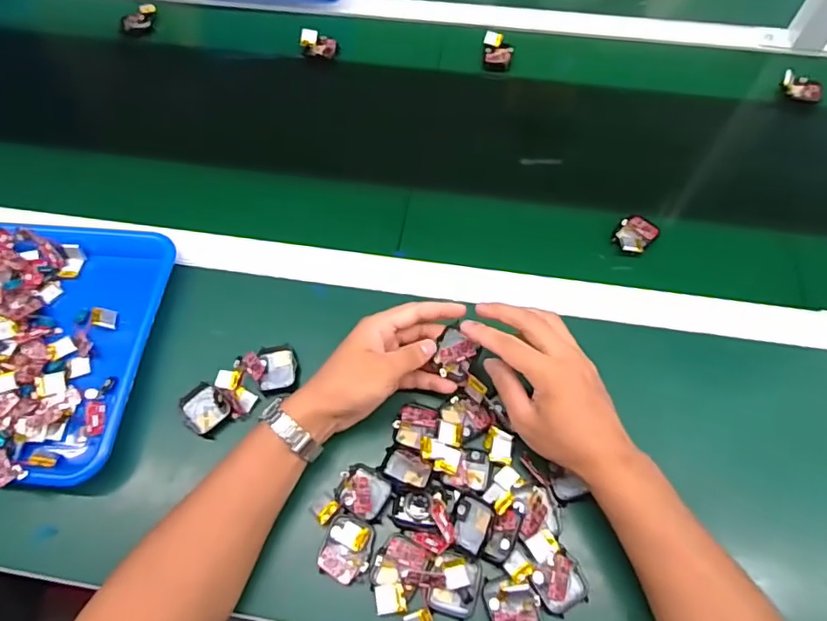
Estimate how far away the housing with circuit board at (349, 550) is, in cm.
42.6
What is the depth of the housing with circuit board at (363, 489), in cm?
44.5
